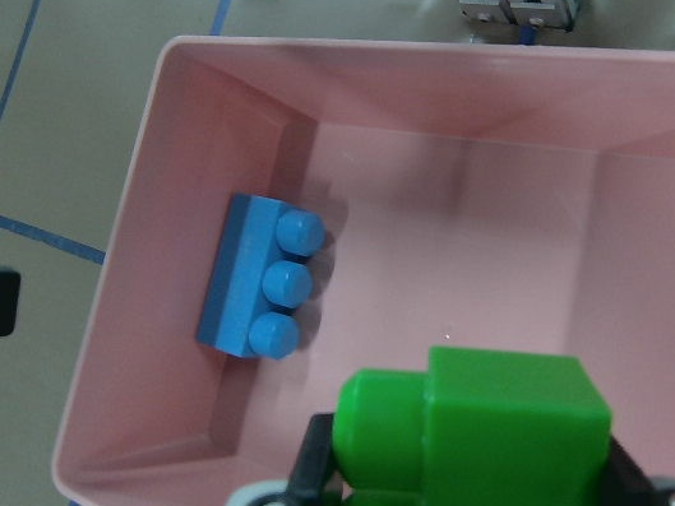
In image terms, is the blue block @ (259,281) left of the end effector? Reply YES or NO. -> YES
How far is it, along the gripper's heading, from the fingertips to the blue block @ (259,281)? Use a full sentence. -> The approach-axis offset between the TCP and the blue block @ (259,281) is 195 millimetres.
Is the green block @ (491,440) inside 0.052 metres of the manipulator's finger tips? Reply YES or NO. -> YES
